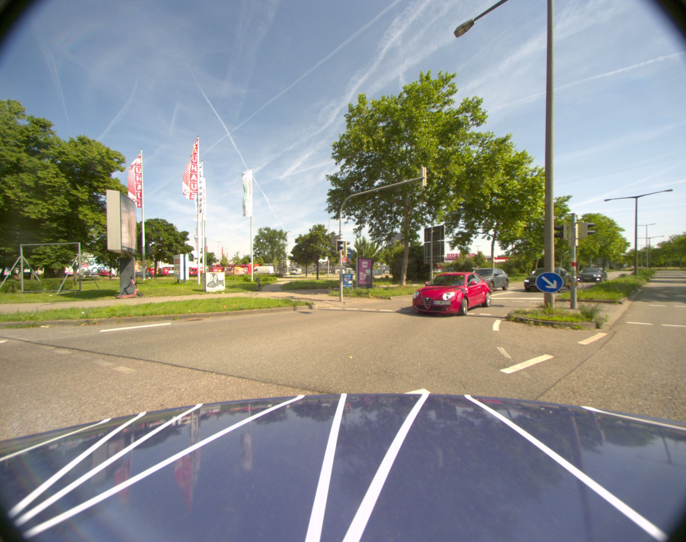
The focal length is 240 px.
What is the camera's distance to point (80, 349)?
5.35 metres

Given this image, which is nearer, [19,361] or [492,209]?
[19,361]

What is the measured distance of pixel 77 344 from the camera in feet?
18.8

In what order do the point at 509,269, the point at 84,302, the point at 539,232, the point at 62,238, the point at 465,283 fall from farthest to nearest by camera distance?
the point at 509,269
the point at 539,232
the point at 62,238
the point at 84,302
the point at 465,283

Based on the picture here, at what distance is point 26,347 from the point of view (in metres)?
5.58

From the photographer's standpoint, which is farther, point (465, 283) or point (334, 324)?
point (465, 283)

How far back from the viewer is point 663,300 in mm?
11802

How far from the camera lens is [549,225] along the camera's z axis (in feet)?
105

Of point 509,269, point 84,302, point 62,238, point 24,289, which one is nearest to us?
point 84,302

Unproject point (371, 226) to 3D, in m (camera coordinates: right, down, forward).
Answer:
(2.19, -3.82, 19.70)

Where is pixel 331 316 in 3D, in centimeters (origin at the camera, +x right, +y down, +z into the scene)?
(-49, 160, 892)

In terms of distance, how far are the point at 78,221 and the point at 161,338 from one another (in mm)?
35837

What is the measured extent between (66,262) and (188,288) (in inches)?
1021

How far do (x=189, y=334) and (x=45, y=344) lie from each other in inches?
121

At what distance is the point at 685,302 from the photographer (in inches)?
434

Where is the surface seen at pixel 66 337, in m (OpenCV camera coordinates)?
(-7.28, 1.68, 6.31)

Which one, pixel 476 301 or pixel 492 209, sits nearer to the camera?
pixel 476 301

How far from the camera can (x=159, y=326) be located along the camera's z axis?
25.3 ft

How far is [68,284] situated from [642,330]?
28.3 meters

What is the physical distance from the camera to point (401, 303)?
12.6 m

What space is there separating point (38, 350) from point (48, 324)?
269 cm

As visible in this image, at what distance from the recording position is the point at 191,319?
26.7 ft

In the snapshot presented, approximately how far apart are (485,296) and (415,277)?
21.9m
